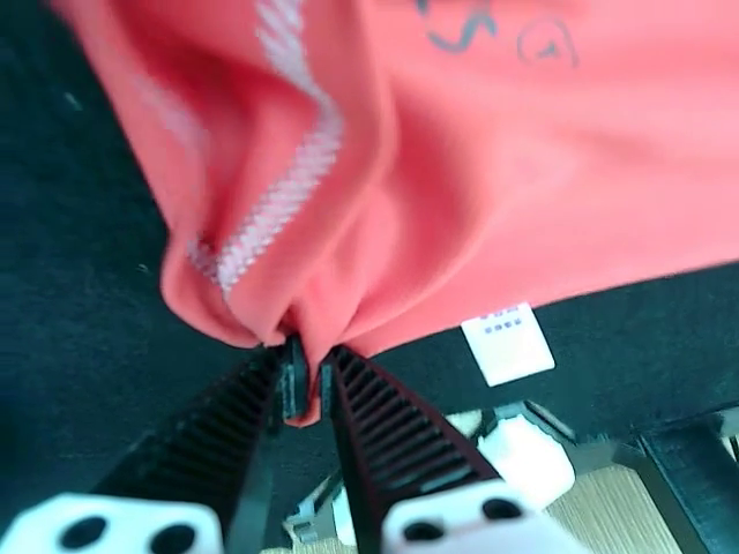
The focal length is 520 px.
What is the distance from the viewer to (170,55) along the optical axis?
106 mm

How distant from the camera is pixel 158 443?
90 millimetres

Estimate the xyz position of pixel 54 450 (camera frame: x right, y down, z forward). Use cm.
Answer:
(-10.2, 6.1, 17.7)

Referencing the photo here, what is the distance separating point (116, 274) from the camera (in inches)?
5.40

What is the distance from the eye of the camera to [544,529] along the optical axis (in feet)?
0.237

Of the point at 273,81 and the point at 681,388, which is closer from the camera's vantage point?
the point at 273,81

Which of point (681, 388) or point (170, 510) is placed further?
point (681, 388)

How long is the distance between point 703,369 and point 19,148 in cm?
22.2

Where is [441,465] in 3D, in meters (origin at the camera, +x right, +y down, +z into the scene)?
(0.014, 0.033, 0.088)

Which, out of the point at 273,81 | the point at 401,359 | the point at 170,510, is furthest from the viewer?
the point at 401,359

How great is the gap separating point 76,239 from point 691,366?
20.1cm

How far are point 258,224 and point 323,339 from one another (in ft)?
0.106

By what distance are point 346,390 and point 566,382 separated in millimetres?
110

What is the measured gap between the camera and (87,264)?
0.440 ft

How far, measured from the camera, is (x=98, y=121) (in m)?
0.112

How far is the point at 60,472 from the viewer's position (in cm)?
18.6

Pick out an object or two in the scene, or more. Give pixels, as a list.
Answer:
- red cloth [462, 173]

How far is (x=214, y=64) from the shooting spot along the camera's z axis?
107 mm
